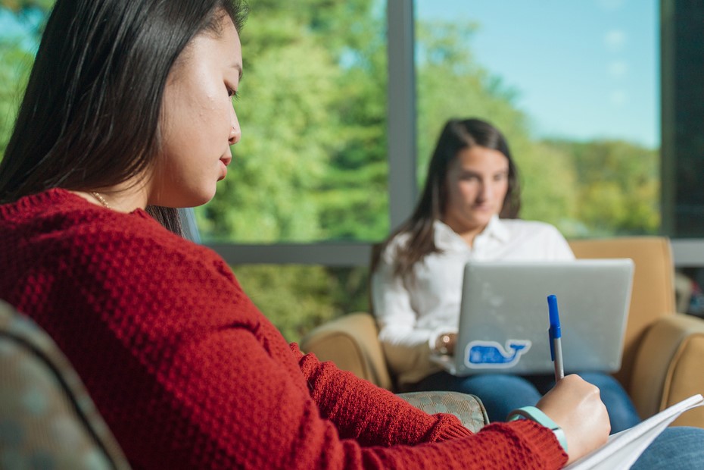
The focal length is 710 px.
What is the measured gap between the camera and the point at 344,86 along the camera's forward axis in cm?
336

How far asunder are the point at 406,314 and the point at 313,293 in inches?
50.5

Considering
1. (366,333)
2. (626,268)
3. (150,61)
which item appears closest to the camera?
(150,61)

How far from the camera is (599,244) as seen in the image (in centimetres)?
240

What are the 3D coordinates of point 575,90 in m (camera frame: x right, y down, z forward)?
(0.96, -0.62, 3.05)

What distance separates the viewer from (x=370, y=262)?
7.84ft

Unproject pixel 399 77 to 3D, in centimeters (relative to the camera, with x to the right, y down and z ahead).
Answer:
(20, -67, 306)

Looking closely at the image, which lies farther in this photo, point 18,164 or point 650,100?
point 650,100

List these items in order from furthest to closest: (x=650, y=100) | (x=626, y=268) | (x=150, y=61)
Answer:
(x=650, y=100)
(x=626, y=268)
(x=150, y=61)

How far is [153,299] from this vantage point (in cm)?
62

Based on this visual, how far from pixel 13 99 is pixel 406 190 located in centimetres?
214

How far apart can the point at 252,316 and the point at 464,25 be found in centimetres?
271

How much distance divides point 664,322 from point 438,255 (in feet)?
2.32

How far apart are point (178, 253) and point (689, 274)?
9.22 feet

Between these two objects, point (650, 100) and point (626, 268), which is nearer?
point (626, 268)

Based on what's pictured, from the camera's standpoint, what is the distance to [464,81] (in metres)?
3.19

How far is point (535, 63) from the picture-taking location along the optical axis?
3.09 meters

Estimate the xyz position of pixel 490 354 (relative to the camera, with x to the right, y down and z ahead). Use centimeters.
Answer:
(35, 30, 181)

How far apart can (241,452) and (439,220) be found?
1.83 meters

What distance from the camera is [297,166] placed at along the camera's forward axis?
11.4 ft

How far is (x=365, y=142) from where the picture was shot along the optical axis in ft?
10.9

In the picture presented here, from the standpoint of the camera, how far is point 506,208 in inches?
98.0

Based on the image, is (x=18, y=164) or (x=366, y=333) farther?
(x=366, y=333)
